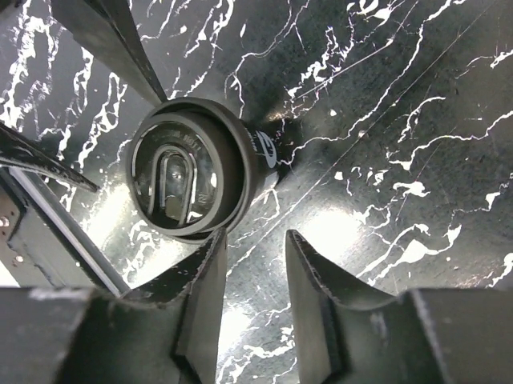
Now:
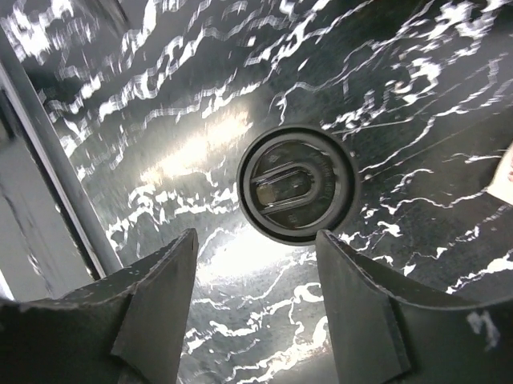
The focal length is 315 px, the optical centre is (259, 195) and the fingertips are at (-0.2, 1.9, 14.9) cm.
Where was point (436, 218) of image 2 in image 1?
[470, 157]
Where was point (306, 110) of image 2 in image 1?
[264, 81]
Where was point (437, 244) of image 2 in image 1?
[483, 191]
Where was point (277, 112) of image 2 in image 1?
[235, 94]
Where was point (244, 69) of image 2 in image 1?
[186, 59]
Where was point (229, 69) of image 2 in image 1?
[172, 66]
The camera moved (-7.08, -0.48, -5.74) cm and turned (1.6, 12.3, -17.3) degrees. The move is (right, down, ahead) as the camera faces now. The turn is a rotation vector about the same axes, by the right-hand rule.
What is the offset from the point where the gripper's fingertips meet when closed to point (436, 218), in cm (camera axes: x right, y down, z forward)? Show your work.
Match in image 1: (470, 157)
Lens distortion: small
Without the rotation = (470, 157) rotated by (-1.6, -12.3, 17.3) degrees = (384, 217)
Shift in x = 384 - 436 = -52 px
Pixels from centre = 384 - 259 = 125 px
Depth = (focal length * move right - pixels from centre * move ahead) / shift = (315 * (-7.08) - 125 * (-5.74)) / (-52) = (-2230.2 - (-717.5)) / (-52) = -1512.7 / (-52) = 29.1 cm
Right of the camera = (x - centre x) * depth / focal length = (436 - 259) * 29.1 / 315 = 16.4 cm
Down from the camera = (y - centre y) * depth / focal length = (218 - 195) * 29.1 / 315 = 2.1 cm
From the fingertips = (right, down, depth) - fingertips = (16.4, 2.1, 29.1) - (-0.2, 1.9, 14.9) = (16.6, 0.2, 14.2) cm
Between the fingers? no
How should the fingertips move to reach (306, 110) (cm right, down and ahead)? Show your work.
Match in image 1: (264, 81)
Lens distortion: small
Without the rotation = (264, 81) rotated by (-1.6, -12.3, 17.3) degrees = (230, 86)
Shift in x = 230 - 306 = -76 px
Pixels from centre = 230 - 259 = -29 px
Depth = (focal length * move right - pixels from centre * move ahead) / shift = (315 * (-7.08) - (-29) * (-5.74)) / (-76) = (-2230.2 - 166.46) / (-76) = -2396.66 / (-76) = 31.5 cm
Right of the camera = (x - centre x) * depth / focal length = (306 - 259) * 31.5 / 315 = 4.7 cm
Down from the camera = (y - centre y) * depth / focal length = (110 - 195) * 31.5 / 315 = -8.5 cm
From the fingertips = (right, down, depth) - fingertips = (4.7, -8.5, 31.5) - (-0.2, 1.9, 14.9) = (4.9, -10.4, 16.6) cm
Between the fingers? no
